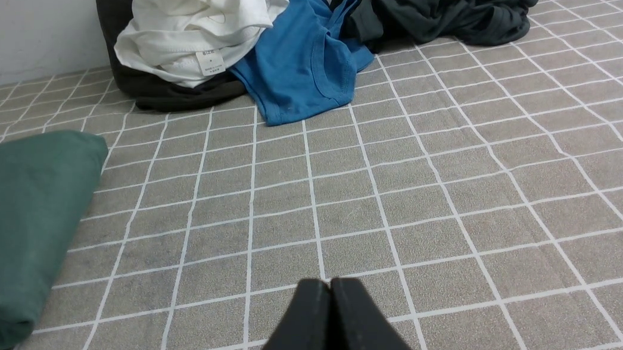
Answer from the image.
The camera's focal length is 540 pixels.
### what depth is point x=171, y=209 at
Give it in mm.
432 millimetres

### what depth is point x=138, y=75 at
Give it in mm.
610 millimetres

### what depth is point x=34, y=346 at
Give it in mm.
330 millimetres

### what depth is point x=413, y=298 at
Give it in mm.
314 millimetres

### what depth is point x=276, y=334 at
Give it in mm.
90 millimetres

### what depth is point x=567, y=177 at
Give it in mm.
389 millimetres

